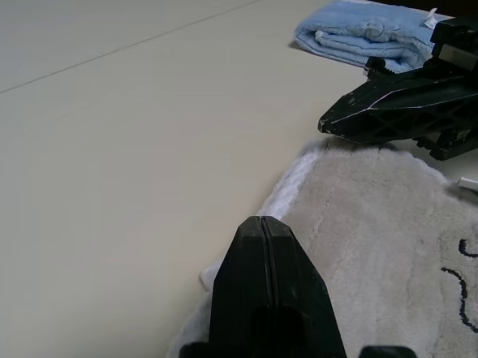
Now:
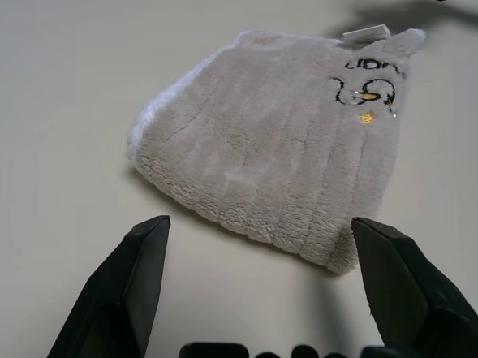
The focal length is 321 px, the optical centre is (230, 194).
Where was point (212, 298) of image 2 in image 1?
out of view
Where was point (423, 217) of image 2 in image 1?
out of view
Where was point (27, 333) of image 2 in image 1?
out of view
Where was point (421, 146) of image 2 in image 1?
out of view
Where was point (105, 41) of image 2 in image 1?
[139, 138]
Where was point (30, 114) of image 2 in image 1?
[45, 244]
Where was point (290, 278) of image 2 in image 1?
out of view
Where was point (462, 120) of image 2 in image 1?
out of view
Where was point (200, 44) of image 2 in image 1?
[244, 145]
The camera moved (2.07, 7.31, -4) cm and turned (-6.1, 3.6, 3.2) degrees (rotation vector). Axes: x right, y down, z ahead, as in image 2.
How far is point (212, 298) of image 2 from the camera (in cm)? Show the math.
Same point in image 1: out of view, so can't triangulate
Estimated depth ≈ 14.4 cm
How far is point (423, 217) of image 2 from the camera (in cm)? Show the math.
Same point in image 1: out of view, so can't triangulate
Estimated depth ≈ 18.0 cm
